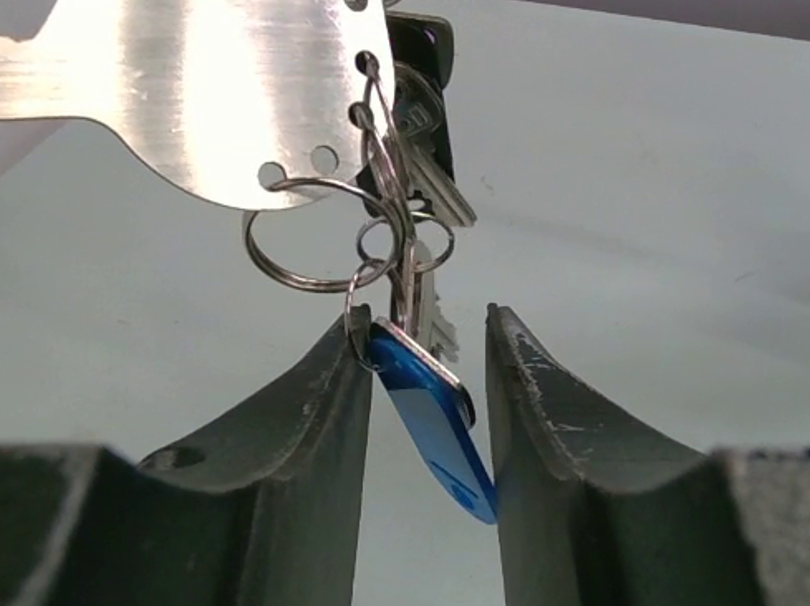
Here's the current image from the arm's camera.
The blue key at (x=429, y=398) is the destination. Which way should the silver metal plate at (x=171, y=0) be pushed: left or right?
right
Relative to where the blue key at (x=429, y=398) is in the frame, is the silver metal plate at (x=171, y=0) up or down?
up
